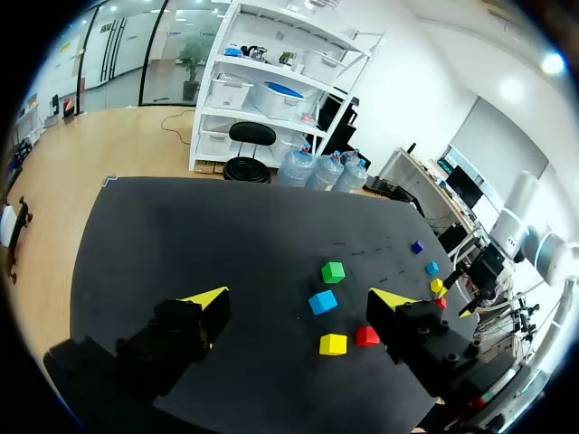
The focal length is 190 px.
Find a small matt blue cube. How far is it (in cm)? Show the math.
Position in the image: (322, 302)
Edge pixels: (311, 307), (334, 297)
Span in pixels = √((334 − 311)² + (307 − 297)²) = 25 px
Physical span ≈ 3.9 cm
Depth = focal length × physical span ÷ span in pixels = 190 × 3.9 ÷ 25 = 29.6 cm
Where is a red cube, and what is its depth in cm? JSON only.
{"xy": [366, 338], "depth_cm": 25.7}
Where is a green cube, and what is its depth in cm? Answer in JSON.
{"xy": [332, 271], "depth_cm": 32.7}
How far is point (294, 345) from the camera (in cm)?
23.9
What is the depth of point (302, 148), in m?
1.551
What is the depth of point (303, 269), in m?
0.341
